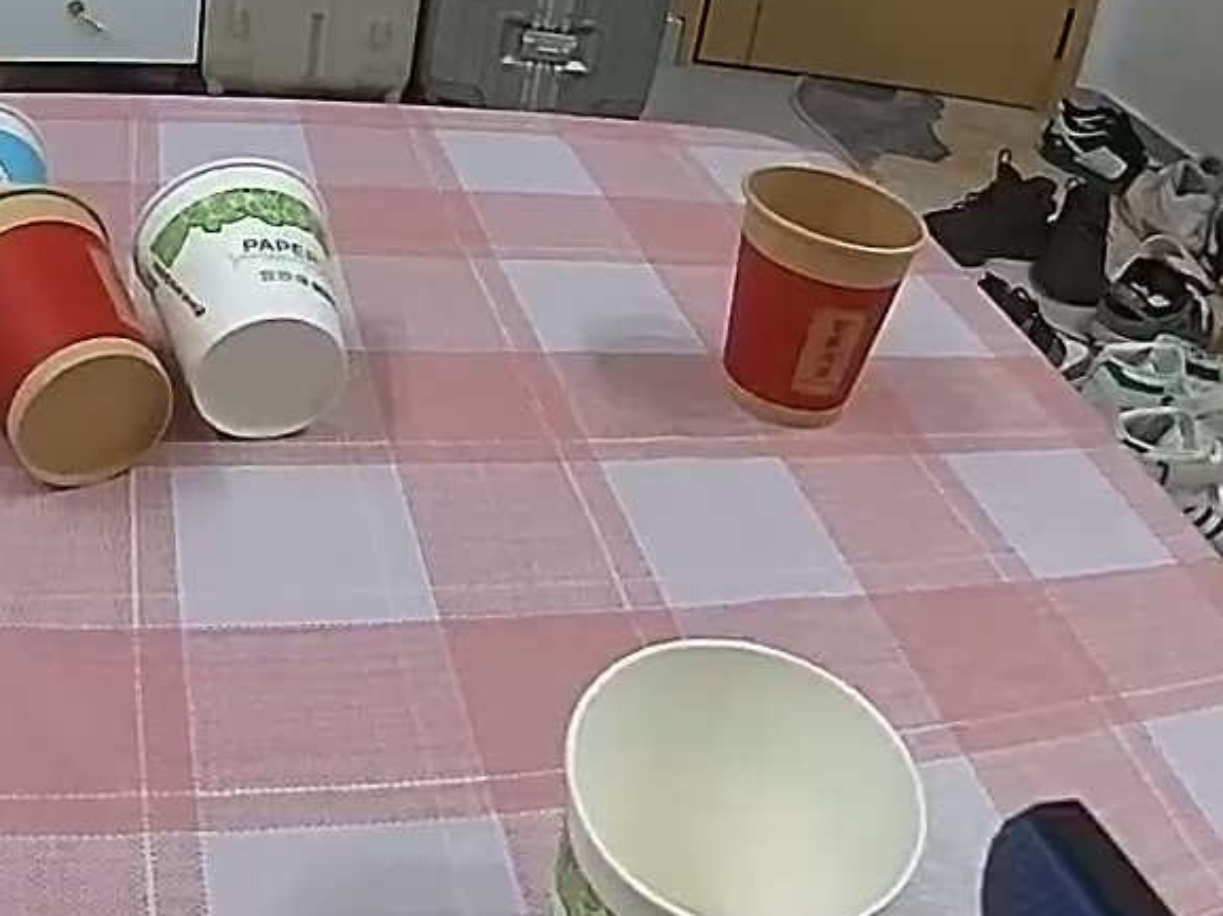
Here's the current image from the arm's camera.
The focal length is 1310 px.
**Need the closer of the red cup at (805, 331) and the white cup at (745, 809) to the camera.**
the white cup

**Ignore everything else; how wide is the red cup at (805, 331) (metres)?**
~0.062 m

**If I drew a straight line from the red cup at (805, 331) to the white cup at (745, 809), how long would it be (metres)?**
~0.251 m

